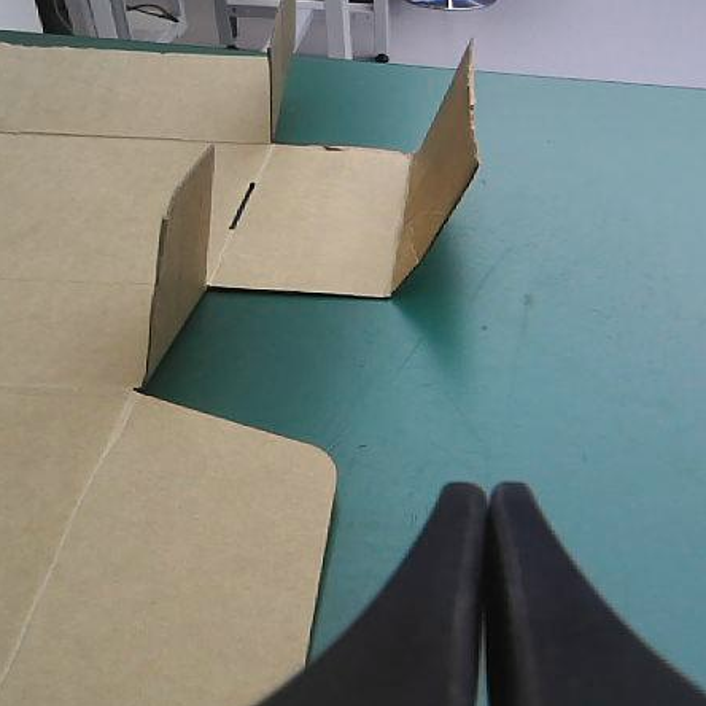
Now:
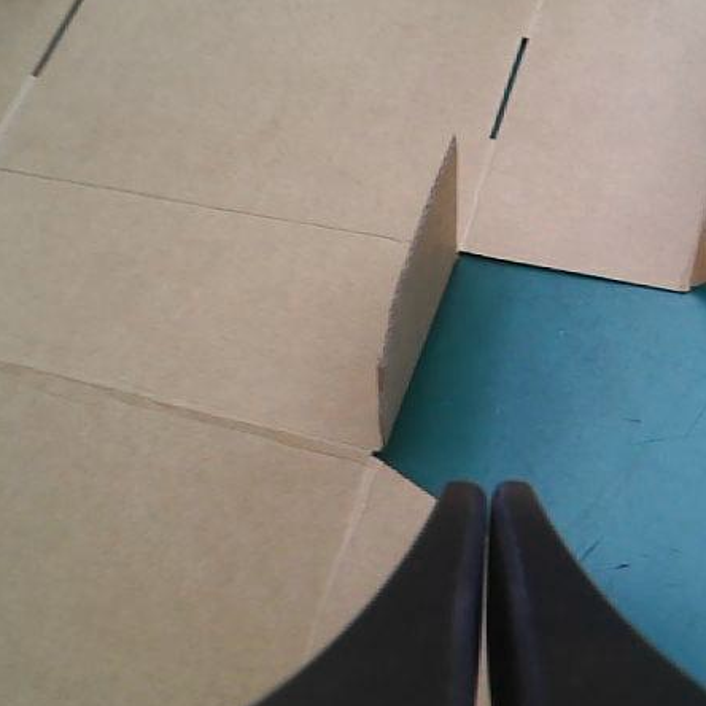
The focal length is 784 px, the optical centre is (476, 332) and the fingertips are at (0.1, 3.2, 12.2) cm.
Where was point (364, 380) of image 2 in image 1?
[122, 354]
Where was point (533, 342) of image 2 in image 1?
[274, 332]
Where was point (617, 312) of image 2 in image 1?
[339, 311]
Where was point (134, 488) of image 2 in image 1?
out of view
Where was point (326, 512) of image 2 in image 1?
[85, 434]
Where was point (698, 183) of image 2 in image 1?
[388, 247]
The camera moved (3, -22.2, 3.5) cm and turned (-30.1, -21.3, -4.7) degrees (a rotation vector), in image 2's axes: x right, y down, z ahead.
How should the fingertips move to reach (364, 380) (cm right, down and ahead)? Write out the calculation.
Match in image 1: (122, 354)
Lens distortion: small
Corrected for the turn = (122, 354) rotated by (30.1, 21.3, 4.7) degrees = (433, -98)
Shift in y = -98 - 380 = -478 px
Pixels from centre = -98 - 332 = -430 px
Depth = (focal length * move down - pixels from centre * move ahead) / shift = (784 * (-22.2) - (-430) * 3.5) / (-478) = (-17404.8 - (-1505)) / (-478) = -15899.8 / (-478) = 33.3 cm
Right of the camera = (x - centre x) * depth / focal length = (364 - 476) * 33.3 / 784 = -4.8 cm
Down from the camera = (y - centre y) * depth / focal length = (380 - 332) * 33.3 / 784 = 2.0 cm
From the fingertips = (right, down, depth) - fingertips = (-4.8, 2.0, 33.3) - (0.1, 3.2, 12.2) = (-4.9, -1.2, 21.1) cm
Between the fingers? no
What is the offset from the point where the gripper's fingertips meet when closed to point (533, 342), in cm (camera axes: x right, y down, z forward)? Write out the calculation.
Match in image 1: (274, 332)
Lens distortion: small
Corrected for the turn = (274, 332) rotated by (30.1, 21.3, 4.7) degrees = (589, -128)
Shift in y = -128 - 342 = -470 px
Pixels from centre = -128 - 332 = -460 px
Depth = (focal length * move down - pixels from centre * move ahead) / shift = (784 * (-22.2) - (-460) * 3.5) / (-470) = (-17404.8 - (-1610)) / (-470) = -15794.8 / (-470) = 33.6 cm
Right of the camera = (x - centre x) * depth / focal length = (533 - 476) * 33.6 / 784 = 2.4 cm
Down from the camera = (y - centre y) * depth / focal length = (342 - 332) * 33.6 / 784 = 0.4 cm
From the fingertips = (right, down, depth) - fingertips = (2.4, 0.4, 33.6) - (0.1, 3.2, 12.2) = (2.3, -2.8, 21.4) cm
Between the fingers? no
